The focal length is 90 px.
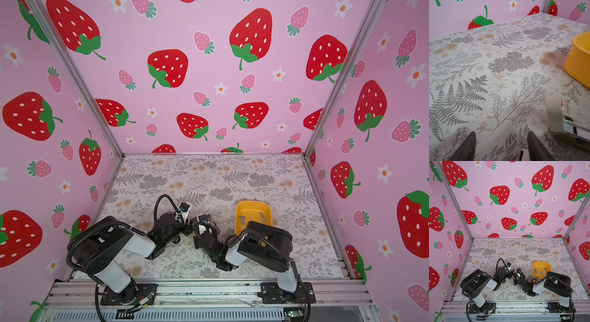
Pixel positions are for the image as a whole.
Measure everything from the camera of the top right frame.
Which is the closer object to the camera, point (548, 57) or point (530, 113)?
point (530, 113)

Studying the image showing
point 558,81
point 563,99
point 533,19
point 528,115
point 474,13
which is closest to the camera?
point 528,115

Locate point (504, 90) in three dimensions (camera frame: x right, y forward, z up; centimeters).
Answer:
(-1.1, 19.4, -2.1)

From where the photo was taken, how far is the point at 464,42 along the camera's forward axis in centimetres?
32.8

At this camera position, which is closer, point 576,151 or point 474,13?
point 576,151

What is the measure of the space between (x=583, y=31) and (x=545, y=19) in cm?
20.4

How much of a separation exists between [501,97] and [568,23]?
539mm

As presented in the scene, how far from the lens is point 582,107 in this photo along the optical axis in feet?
0.583

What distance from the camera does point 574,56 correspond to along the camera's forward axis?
0.207 m

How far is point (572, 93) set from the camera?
19.8cm

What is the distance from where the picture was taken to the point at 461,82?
7.97 inches

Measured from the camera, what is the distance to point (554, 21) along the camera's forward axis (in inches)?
20.16

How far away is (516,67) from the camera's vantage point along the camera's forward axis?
245mm

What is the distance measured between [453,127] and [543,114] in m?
0.156

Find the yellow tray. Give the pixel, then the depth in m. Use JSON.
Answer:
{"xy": [586, 66], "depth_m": 0.191}

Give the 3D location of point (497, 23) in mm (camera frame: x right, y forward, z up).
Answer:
(-65, 475, 276)

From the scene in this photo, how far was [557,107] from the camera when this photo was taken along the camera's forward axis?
0.315 feet

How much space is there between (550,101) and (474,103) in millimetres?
133

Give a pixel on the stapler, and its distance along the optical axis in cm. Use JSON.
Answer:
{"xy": [572, 131], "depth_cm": 12.9}
